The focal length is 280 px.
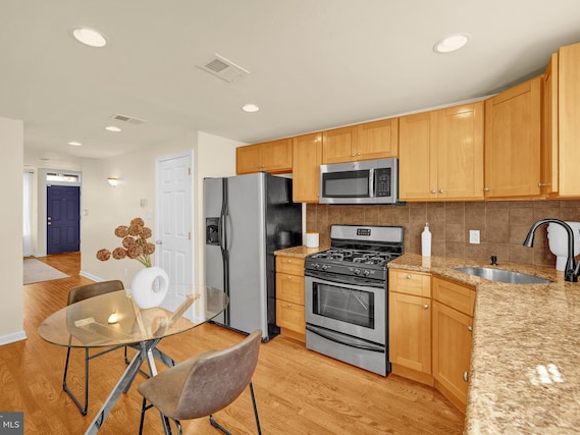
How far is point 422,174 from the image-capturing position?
2554 millimetres

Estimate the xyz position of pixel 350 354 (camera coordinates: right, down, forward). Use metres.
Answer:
(0.52, 1.19, 2.51)

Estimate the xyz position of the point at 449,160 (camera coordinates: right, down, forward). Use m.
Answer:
(1.32, -0.48, 2.43)

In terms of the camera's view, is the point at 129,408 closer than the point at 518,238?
Yes

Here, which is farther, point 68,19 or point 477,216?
point 477,216

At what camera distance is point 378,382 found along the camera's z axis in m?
2.30

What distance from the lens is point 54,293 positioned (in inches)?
174

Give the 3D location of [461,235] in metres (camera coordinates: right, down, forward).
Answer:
(1.55, 0.17, 2.65)

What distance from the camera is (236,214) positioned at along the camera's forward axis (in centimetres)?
313

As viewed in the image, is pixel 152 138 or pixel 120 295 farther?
pixel 152 138

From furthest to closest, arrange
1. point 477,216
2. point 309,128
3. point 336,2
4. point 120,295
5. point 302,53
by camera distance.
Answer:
point 309,128, point 477,216, point 120,295, point 302,53, point 336,2

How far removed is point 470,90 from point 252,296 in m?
2.71

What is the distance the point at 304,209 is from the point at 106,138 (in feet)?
9.09

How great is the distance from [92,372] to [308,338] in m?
1.91

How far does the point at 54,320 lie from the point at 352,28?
2.41 meters

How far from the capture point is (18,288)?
9.61ft

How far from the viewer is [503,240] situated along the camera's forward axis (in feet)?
8.11

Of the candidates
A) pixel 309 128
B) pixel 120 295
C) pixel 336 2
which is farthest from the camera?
pixel 309 128

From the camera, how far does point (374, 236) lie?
3040mm

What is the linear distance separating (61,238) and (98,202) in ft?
12.4

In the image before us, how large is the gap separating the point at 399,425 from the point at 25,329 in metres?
3.97

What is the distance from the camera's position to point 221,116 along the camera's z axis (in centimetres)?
282

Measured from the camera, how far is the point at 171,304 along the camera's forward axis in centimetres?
203
